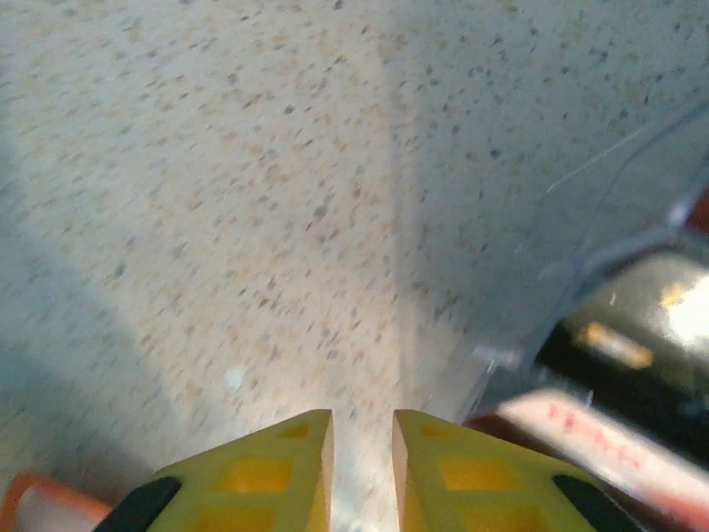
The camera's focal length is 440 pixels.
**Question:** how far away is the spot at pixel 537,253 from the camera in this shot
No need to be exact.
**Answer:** 6 inches

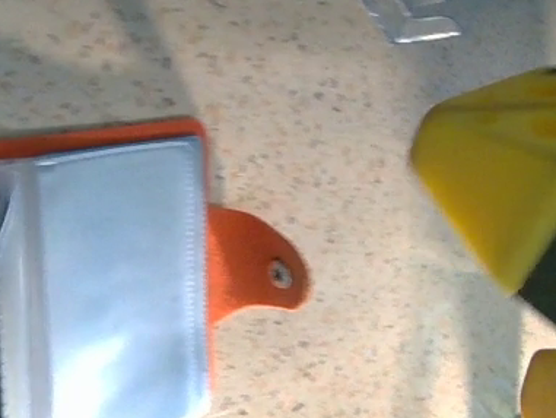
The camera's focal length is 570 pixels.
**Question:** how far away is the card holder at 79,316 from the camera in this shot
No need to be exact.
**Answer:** 6 inches

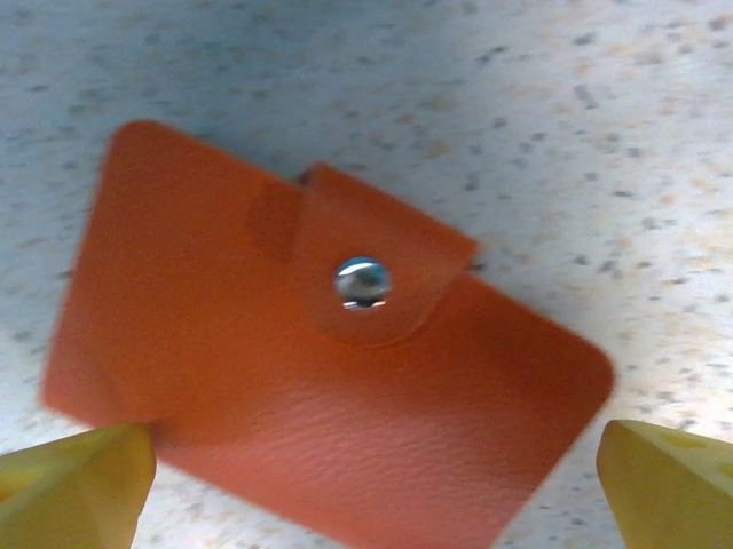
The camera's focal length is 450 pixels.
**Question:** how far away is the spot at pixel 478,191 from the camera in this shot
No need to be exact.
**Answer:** 4 inches

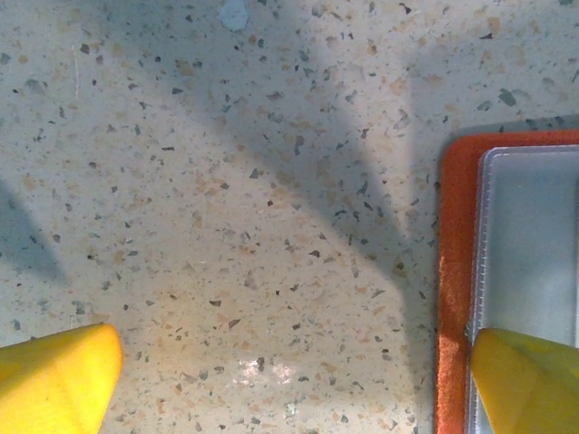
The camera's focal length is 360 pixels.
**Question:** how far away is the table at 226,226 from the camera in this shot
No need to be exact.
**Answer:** 4 inches

